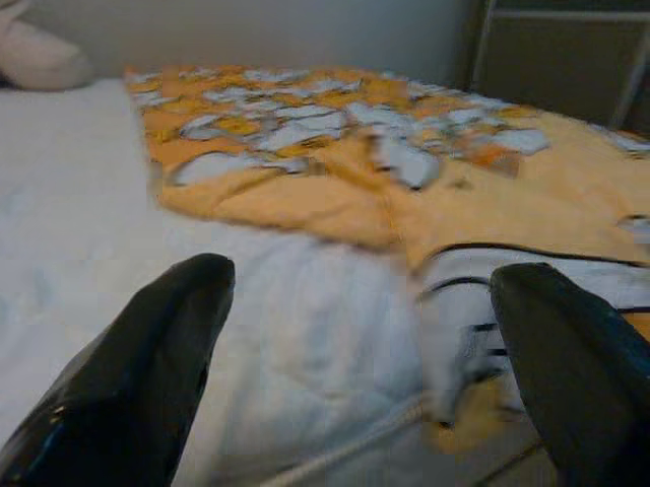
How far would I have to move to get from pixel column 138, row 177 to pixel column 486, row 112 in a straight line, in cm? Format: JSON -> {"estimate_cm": 71.7}
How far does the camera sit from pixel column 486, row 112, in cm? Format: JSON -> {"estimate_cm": 89.8}
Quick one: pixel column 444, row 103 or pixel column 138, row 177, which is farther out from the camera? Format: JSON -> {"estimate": "pixel column 444, row 103"}
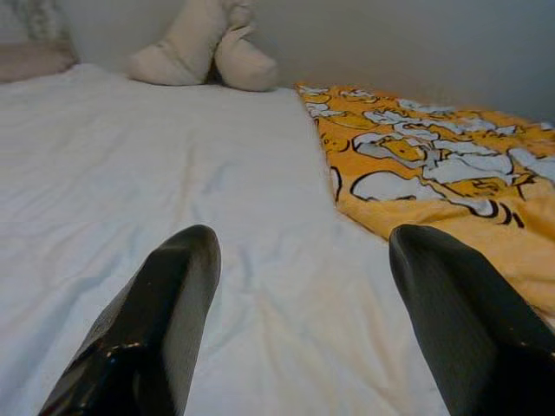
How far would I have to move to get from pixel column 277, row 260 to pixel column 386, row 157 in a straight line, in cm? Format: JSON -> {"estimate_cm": 37.0}
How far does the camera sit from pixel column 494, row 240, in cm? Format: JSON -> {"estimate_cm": 37.6}
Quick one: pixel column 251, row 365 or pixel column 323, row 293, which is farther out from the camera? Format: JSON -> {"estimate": "pixel column 323, row 293"}
